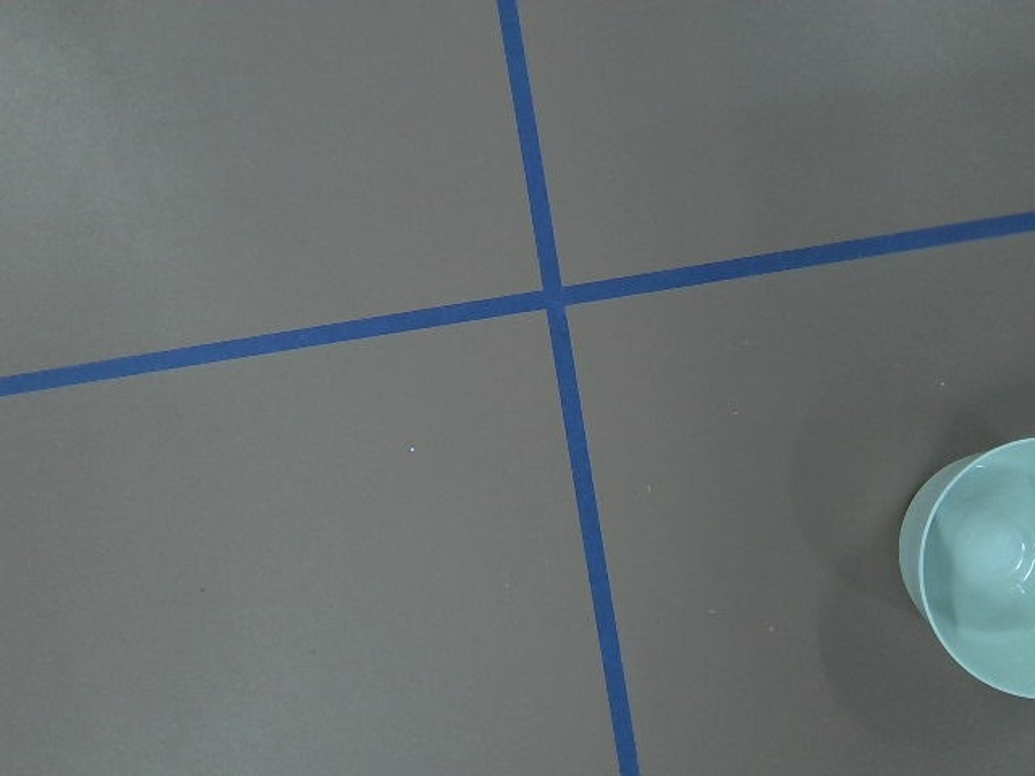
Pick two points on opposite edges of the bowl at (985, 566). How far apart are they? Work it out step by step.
Physical span ≈ 10.6 cm
Opposite edges: (966, 458), (966, 670)
Apparent span = 670 − 458 = 212 px
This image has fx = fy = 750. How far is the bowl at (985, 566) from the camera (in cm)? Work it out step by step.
Distance = focal length × physical span ÷ apparent span = 750 × 10.6 ÷ 212 = 37.5 cm
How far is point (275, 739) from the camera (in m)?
0.400
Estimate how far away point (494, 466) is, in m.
0.397
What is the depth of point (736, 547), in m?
0.394
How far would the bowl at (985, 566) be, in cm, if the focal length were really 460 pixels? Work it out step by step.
Distance = focal length × physical span ÷ apparent span = 460 × 10.6 ÷ 212 = 23.0 cm
